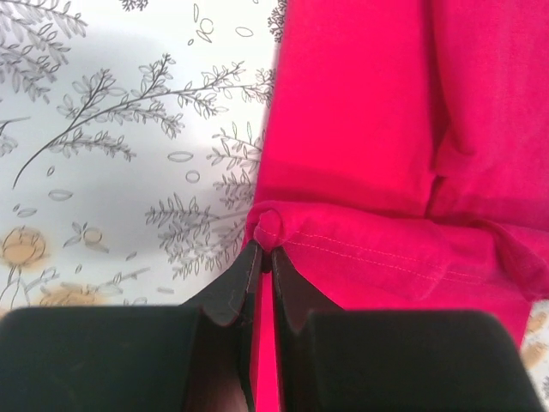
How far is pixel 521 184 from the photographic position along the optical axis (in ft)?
0.67

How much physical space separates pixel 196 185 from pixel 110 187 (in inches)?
1.56

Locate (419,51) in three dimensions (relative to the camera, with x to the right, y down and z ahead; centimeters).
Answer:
(7.6, -7.9, 16.7)

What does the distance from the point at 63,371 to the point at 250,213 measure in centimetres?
12.7

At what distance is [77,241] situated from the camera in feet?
0.52

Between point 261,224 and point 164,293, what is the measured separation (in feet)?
0.24

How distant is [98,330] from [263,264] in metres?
0.11

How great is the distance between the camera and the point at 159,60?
0.14 metres

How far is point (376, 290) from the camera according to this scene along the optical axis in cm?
19.4

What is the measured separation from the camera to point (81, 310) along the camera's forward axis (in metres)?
0.03

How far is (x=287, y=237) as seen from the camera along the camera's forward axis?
15.2cm

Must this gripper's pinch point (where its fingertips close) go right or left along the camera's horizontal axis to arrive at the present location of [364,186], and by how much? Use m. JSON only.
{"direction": "right", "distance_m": 0.054}

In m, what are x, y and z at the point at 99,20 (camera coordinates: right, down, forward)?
(-0.067, -0.076, 0.133)

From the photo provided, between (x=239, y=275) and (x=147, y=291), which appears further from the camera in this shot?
(x=147, y=291)

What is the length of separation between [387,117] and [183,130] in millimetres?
103

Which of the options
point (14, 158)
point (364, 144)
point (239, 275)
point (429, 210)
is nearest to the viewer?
point (239, 275)

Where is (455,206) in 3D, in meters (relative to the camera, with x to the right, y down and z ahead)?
(0.113, -0.002, 0.201)

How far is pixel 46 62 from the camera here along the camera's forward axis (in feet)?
0.44

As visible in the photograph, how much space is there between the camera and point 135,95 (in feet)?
0.48

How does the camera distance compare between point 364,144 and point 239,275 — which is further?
point 364,144

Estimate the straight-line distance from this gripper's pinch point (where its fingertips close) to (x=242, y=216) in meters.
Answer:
0.03

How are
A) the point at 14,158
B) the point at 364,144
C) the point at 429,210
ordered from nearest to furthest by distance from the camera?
the point at 14,158 → the point at 364,144 → the point at 429,210

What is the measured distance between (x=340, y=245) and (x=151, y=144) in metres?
0.10

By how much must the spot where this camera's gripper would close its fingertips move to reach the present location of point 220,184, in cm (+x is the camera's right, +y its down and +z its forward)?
(-2.2, -3.0, 1.9)

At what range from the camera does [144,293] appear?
0.18 meters

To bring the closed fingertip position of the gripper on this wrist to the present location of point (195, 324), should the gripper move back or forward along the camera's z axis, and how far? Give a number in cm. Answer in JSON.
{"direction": "back", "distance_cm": 11.0}
